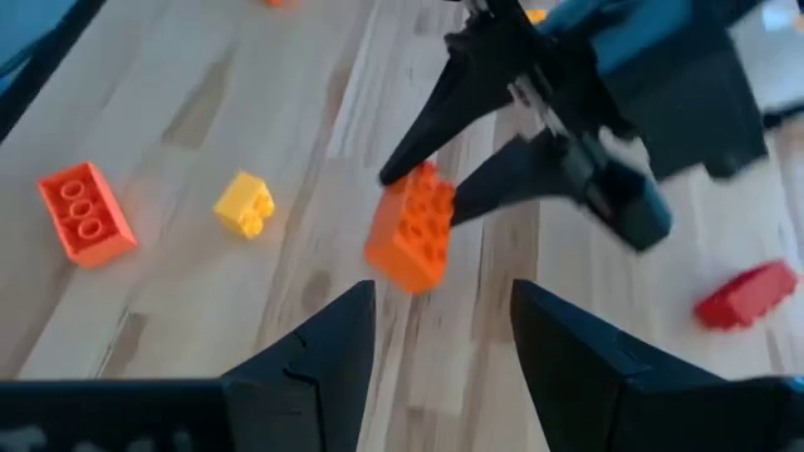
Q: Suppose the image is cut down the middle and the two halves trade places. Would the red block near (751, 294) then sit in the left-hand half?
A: Yes.
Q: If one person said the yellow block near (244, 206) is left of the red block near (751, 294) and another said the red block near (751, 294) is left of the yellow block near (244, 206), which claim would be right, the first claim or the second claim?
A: The first claim.
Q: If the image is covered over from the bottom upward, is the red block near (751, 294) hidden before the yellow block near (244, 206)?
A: Yes.
